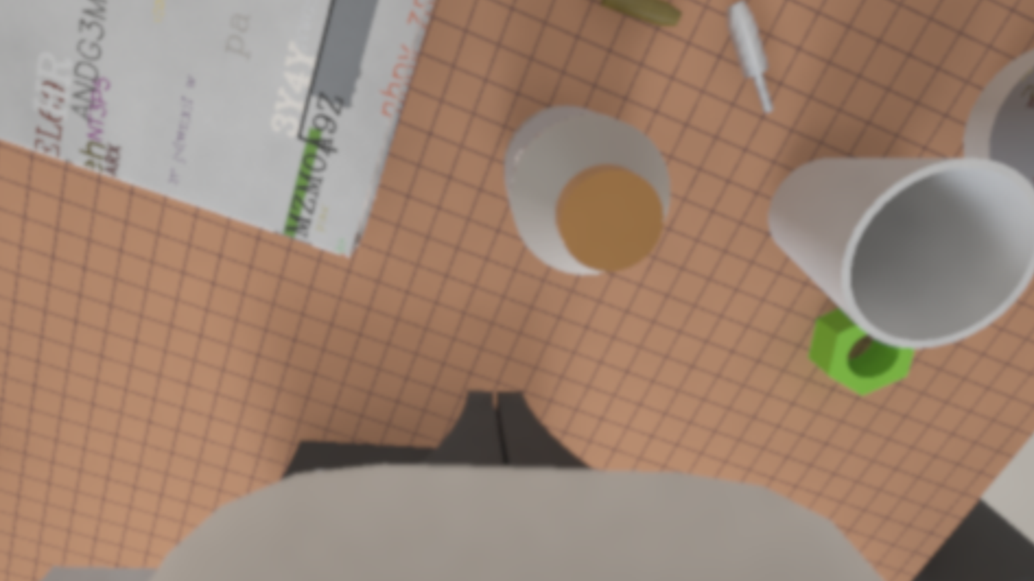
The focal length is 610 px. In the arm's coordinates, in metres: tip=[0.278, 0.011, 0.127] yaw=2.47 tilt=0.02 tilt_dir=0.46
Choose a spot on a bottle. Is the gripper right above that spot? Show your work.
Bottle: at (595, 199)
Going straight down, the gripper lands at: (483, 194)
Gap right in the picture ≈ 0.030 m
Gap up in the picture ≈ 0.021 m
Picture right, in the arm's axes = (cos(yaw), sin(yaw)) = (cos(2.47), sin(2.47)) = (-0.783, 0.622)
Picture up, in the arm's axes = (-sin(yaw), cos(yaw)) = (-0.622, -0.783)
Move = gap right × picture right + gap up × picture up = 0.030 × (-0.783, 0.622) + 0.021 × (-0.622, -0.783) = (-0.037, 0.002) m
Goal = tip + move = (0.278, 0.011) + (-0.037, 0.002) = (0.241, 0.013) m
Distance to move = √((-0.037)² + 0.002²) = 0.037 m
Lined up (within 0.02 m)? 0.037 ≥ 0.02, so no
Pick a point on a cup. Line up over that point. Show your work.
Cup: at (917, 241)
Going straight down, the gripper lands at: (483, 194)
Gap right in the picture ≈ 0.184 m
Gap up in the picture ≈ -0.006 m
Picture right, in the arm's axes = (cos(yaw), sin(yaw)) = (cos(2.47), sin(2.47)) = (-0.783, 0.622)
Picture up, in the arm's axes = (-sin(yaw), cos(yaw)) = (-0.622, -0.783)
Move = gap right × picture right + gap up × picture up = 0.184 × (-0.783, 0.622) + (-0.006) × (-0.622, -0.783) = (-0.140, 0.119) m
Goal = tip + move = (0.278, 0.011) + (-0.140, 0.119) = (0.138, 0.130) m
Distance to move = √((-0.140)² + 0.119²) = 0.184 m
Already lined up (within 0.02 m)? 0.184 ≥ 0.02, so no
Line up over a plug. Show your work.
Plug: at (632, 3)
Going straight down, the gripper lands at: (483, 194)
Gap right in the picture ≈ 0.057 m
Gap up in the picture ≈ 0.082 m
Picture right, in the arm's axes = (cos(yaw), sin(yaw)) = (cos(2.47), sin(2.47)) = (-0.783, 0.622)
Picture up, in the arm's axes = (-sin(yaw), cos(yaw)) = (-0.622, -0.783)
Move = gap right × picture right + gap up × picture up = 0.057 × (-0.783, 0.622) + 0.082 × (-0.622, -0.783) = (-0.096, -0.029) m
Goal = tip + move = (0.278, 0.011) + (-0.096, -0.029) = (0.182, -0.018) m
Distance to move = √((-0.096)² + (-0.029)²) = 0.100 m
Already lined up (within 0.02 m)? 0.100 ≥ 0.02, so no
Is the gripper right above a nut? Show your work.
Nut: at (862, 368)
Going straight down, the gripper lands at: (483, 194)
Gap right in the picture ≈ 0.194 m
Gap up in the picture ≈ -0.078 m
Picture right, in the arm's axes = (cos(yaw), sin(yaw)) = (cos(2.47), sin(2.47)) = (-0.783, 0.622)
Picture up, in the arm's axes = (-sin(yaw), cos(yaw)) = (-0.622, -0.783)
Move = gap right × picture right + gap up × picture up = 0.194 × (-0.783, 0.622) + (-0.078) × (-0.622, -0.783) = (-0.103, 0.182) m
Goal = tip + move = (0.278, 0.011) + (-0.103, 0.182) = (0.175, 0.193) m
Distance to move = √((-0.103)² + 0.182²) = 0.209 m
Lined up (within 0.02 m)? 0.209 ≥ 0.02, so no
